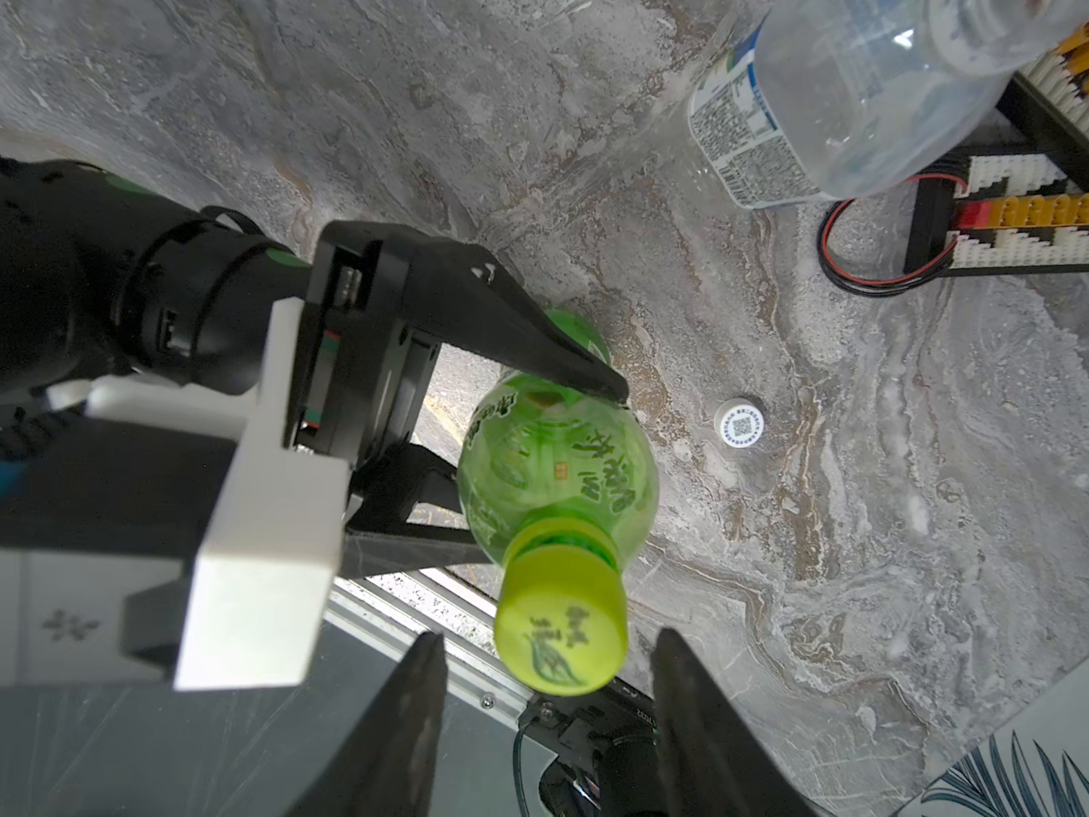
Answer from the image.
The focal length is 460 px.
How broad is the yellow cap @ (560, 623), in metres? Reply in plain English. The span of the yellow cap @ (560, 623) from edge to edge is 0.027 metres.
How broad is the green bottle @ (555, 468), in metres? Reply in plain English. The span of the green bottle @ (555, 468) from edge to edge is 0.051 metres.
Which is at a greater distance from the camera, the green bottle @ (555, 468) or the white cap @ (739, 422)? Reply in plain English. Between the green bottle @ (555, 468) and the white cap @ (739, 422), the more distant from the lens is the white cap.
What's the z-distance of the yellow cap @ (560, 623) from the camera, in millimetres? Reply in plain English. The camera is separated from the yellow cap @ (560, 623) by 96 millimetres.
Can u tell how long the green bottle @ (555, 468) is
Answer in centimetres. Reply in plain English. The span of the green bottle @ (555, 468) along its longest direction is 7.5 centimetres.
